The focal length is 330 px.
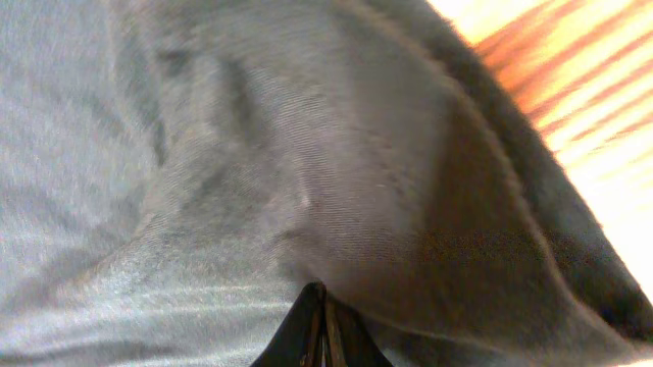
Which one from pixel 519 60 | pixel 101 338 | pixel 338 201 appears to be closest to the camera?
pixel 519 60

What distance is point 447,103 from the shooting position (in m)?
0.069

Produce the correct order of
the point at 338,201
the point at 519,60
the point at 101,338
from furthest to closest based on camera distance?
1. the point at 101,338
2. the point at 338,201
3. the point at 519,60

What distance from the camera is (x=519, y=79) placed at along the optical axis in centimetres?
6.3

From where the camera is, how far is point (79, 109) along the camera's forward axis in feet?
0.335

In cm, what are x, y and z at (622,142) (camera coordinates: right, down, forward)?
(5.6, -0.8, 6.2)

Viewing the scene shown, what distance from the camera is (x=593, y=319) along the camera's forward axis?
74mm

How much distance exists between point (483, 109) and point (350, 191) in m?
0.035

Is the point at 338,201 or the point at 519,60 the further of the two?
the point at 338,201

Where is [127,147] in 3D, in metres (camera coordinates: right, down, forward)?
(-0.061, -0.011, 0.102)

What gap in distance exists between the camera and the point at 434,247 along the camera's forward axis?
0.266 feet

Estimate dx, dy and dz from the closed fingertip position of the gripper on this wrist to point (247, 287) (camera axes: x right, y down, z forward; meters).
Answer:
(-0.024, -0.002, 0.009)

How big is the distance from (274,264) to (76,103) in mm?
79

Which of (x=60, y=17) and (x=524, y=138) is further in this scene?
(x=60, y=17)

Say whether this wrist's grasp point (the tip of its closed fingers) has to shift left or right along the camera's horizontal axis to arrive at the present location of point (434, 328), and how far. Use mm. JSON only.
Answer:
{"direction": "right", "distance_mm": 30}

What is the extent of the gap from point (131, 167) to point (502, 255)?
0.108 meters

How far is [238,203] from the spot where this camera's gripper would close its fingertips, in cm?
3.8

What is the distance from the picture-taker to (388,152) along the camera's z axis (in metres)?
0.078

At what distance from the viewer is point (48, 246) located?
128mm

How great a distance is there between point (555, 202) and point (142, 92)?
0.107 metres

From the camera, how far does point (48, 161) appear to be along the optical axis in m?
0.113

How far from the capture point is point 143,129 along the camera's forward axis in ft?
0.322

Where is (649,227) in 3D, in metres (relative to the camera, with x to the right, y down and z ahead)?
(0.065, 0.009, 0.065)

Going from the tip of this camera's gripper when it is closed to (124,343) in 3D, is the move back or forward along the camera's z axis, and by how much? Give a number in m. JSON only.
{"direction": "forward", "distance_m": 0.043}

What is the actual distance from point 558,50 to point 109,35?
0.106 m

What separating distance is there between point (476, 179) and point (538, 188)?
0.040ft

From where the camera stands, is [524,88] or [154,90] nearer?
[524,88]
